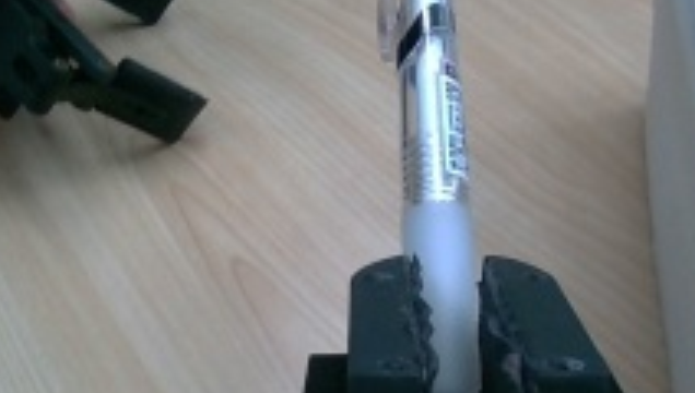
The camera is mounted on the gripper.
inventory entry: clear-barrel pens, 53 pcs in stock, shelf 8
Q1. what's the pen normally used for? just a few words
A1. writing on paper

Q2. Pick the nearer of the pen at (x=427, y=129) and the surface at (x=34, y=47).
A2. The pen at (x=427, y=129) sits closer.

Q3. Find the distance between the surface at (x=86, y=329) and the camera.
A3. It's roughly 9.7 inches from the lens.

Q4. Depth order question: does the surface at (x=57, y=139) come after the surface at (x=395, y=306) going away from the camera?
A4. yes

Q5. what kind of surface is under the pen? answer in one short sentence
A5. a light wood-grain surface is under the pen.

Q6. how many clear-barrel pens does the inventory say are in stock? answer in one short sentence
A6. the inventory lists 53 pcs in stock.

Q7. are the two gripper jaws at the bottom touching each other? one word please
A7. no

